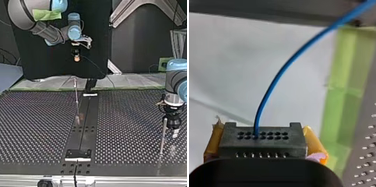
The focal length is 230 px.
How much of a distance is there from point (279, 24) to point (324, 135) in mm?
195

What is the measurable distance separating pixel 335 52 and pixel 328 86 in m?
0.053

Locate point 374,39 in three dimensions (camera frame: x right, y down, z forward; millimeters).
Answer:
(119, -70, 322)

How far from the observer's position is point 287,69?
0.379m

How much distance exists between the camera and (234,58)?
40.9 cm

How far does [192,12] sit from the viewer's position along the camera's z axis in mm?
403

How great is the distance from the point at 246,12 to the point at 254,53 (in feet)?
0.215

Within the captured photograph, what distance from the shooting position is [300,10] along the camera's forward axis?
13.52 inches

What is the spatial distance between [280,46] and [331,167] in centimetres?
22.9

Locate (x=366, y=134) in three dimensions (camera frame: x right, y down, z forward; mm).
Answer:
(129, 63, 376)

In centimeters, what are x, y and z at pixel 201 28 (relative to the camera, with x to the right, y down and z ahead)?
(-14.5, -11.6, 41.1)

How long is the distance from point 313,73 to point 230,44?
0.151 meters

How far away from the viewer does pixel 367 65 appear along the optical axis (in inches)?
13.29

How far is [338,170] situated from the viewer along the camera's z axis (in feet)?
1.374

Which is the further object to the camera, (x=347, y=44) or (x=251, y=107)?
(x=251, y=107)

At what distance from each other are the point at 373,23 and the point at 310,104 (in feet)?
0.483

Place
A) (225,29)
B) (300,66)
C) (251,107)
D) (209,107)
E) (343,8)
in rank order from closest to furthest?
(343,8) → (300,66) → (225,29) → (251,107) → (209,107)

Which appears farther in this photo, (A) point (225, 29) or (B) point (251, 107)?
(B) point (251, 107)

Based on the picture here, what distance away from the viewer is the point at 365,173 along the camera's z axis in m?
0.407

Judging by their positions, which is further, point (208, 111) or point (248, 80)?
point (208, 111)

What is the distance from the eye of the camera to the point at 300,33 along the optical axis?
13.83 inches

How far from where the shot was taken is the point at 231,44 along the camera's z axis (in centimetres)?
40.2

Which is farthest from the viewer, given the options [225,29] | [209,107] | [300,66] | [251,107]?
[209,107]
